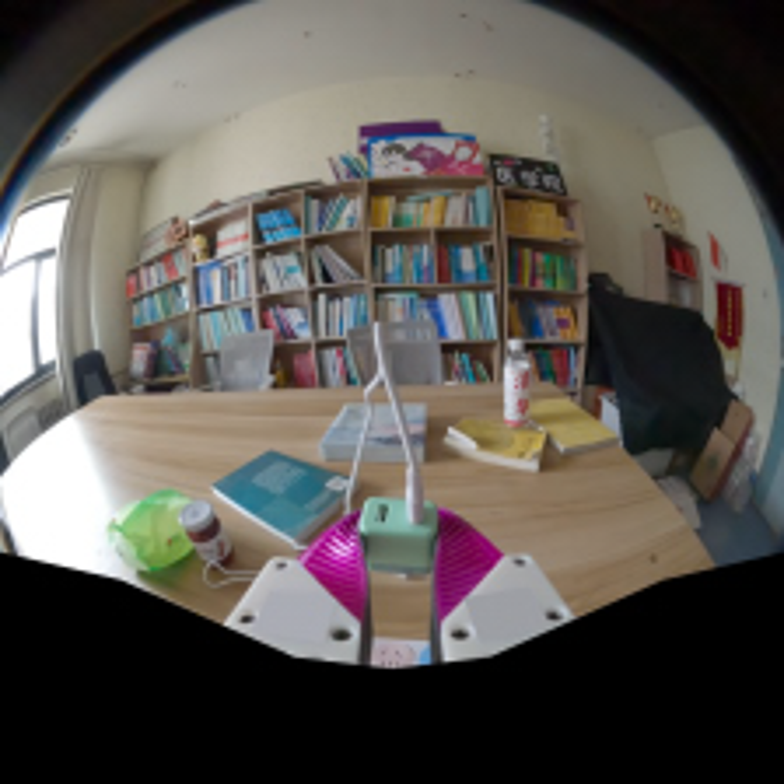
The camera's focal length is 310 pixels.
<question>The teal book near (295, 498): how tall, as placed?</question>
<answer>0.020 metres.</answer>
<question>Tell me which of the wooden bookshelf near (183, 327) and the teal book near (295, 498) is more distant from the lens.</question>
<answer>The wooden bookshelf.</answer>
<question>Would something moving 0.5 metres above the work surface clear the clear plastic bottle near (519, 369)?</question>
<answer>Yes.</answer>
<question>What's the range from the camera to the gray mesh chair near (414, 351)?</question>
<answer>1.576 metres.</answer>
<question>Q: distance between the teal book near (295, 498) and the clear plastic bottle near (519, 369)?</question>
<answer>0.514 metres.</answer>
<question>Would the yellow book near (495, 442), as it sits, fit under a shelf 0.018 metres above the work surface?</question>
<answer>No.</answer>
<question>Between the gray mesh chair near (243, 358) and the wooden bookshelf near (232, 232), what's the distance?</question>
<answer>0.967 metres.</answer>
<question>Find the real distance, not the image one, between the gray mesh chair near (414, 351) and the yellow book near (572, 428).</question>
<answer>1.041 metres.</answer>
